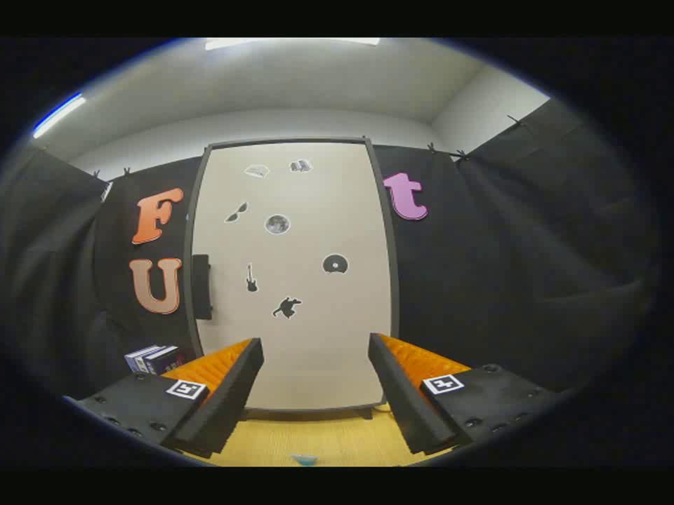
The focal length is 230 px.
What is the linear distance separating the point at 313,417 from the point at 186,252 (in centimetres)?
56.4

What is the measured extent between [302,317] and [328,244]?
0.522ft

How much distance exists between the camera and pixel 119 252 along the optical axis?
757mm

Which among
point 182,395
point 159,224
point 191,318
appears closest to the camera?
point 182,395

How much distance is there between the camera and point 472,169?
3.169 ft

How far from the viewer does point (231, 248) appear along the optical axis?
0.394m

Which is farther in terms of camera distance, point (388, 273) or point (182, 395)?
point (388, 273)

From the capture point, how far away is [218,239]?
394 mm

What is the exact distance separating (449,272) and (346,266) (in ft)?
2.196

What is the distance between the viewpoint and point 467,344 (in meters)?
0.848

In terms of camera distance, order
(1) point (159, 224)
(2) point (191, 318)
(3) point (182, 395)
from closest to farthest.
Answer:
1. (3) point (182, 395)
2. (2) point (191, 318)
3. (1) point (159, 224)

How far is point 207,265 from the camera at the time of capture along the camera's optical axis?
1.232 feet

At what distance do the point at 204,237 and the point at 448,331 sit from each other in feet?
3.199

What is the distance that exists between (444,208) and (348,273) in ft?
2.484

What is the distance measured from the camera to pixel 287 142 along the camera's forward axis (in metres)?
0.470

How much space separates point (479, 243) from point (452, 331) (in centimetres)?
46.9

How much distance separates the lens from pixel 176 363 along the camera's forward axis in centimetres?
41.5

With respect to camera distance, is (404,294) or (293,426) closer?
(293,426)

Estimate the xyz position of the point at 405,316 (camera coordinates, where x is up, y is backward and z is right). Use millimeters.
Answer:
(-290, -860, 278)

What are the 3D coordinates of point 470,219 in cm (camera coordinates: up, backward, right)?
(18.4, -94.9, 63.1)

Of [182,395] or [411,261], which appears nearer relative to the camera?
[182,395]

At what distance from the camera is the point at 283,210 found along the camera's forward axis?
1.392 ft

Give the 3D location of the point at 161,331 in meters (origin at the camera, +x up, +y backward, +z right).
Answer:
(-0.393, -0.730, -0.759)
